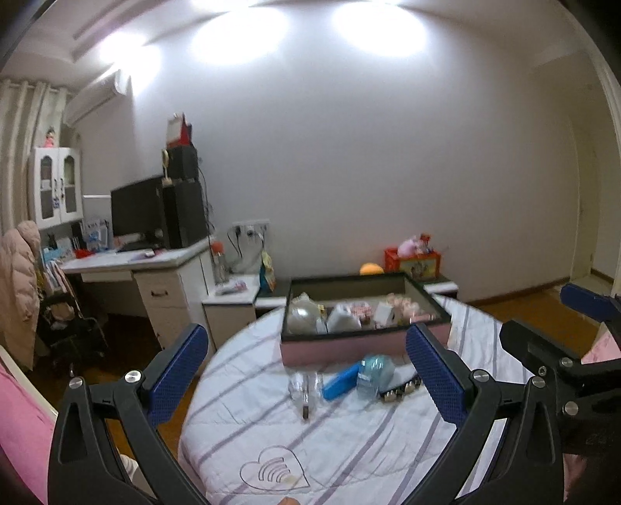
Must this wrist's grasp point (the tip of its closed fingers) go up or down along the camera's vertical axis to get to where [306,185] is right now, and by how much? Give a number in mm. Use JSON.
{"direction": "up", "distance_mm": 465}

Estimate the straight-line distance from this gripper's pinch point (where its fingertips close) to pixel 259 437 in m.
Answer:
0.199

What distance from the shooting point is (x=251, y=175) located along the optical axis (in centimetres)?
140.7

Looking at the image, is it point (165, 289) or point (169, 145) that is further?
point (169, 145)

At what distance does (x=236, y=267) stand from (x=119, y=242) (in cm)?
103.6

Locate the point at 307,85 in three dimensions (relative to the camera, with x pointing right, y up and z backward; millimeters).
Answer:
(17, 1081, -1245)

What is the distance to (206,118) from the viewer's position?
1.305 metres

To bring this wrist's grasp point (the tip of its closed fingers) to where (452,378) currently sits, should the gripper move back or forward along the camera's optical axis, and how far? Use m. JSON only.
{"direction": "back", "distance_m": 0.067}

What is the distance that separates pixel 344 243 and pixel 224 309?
830 mm

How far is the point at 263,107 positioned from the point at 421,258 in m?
1.345

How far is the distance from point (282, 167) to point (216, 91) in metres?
0.737

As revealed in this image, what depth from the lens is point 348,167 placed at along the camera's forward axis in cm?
138.5

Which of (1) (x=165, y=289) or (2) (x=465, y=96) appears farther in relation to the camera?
(2) (x=465, y=96)

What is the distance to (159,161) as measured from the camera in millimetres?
1382

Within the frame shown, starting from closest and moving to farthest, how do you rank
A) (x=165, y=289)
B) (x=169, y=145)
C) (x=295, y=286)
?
(x=295, y=286) < (x=165, y=289) < (x=169, y=145)

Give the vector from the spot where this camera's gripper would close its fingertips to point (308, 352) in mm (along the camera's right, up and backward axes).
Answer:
(6, -111, -209)

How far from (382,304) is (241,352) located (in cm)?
26.7

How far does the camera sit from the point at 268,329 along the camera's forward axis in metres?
0.450

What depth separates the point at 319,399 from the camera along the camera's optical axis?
272mm

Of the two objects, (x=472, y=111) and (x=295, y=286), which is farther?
(x=472, y=111)

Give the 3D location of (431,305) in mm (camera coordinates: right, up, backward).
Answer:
(239, -94, -402)

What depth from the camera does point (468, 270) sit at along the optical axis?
5.062 ft

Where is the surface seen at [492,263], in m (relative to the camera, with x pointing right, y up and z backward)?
(1.541, -0.061, -1.524)

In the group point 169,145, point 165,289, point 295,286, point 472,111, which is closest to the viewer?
point 295,286

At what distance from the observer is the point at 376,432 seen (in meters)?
0.207

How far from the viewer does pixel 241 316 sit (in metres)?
1.222

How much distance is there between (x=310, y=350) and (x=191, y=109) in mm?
1681
